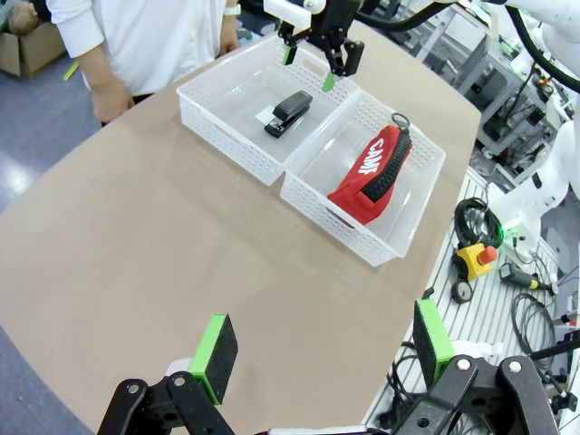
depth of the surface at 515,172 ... 2300 millimeters
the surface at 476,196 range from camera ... 882 millimeters
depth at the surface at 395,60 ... 876 millimeters
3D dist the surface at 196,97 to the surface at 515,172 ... 2714 millimeters
